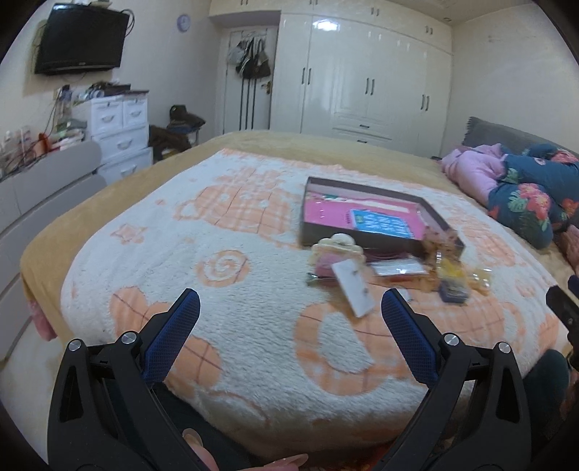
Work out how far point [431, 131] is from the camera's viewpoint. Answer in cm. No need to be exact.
236cm.
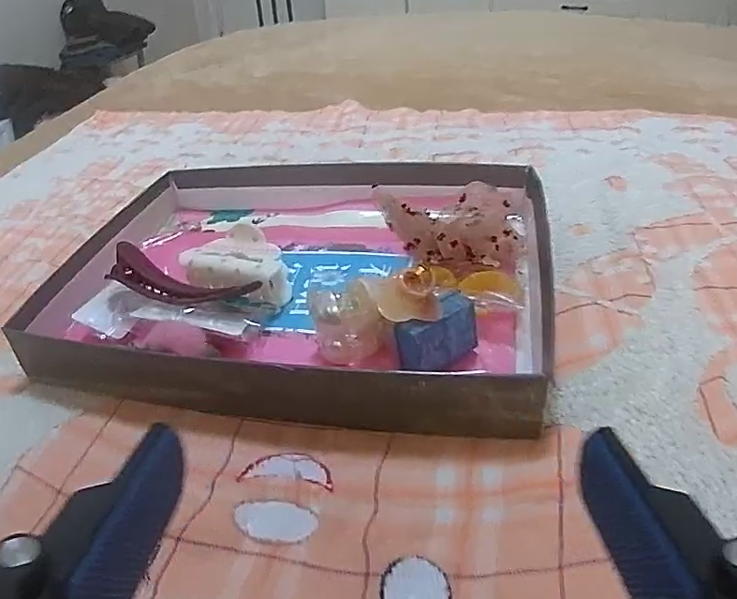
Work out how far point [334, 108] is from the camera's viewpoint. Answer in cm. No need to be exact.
66cm.
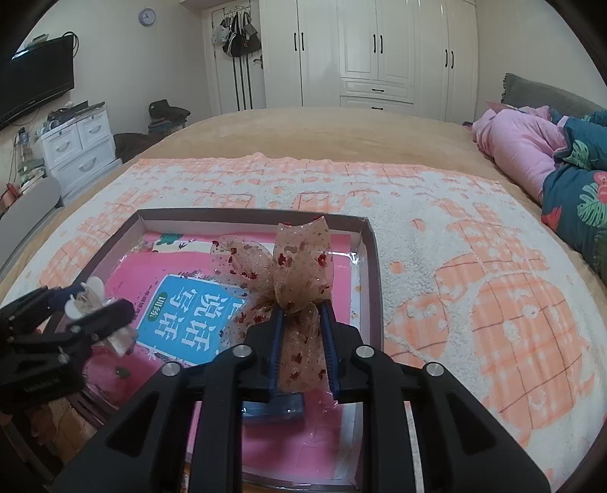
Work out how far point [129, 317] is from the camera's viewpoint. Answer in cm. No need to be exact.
12cm.
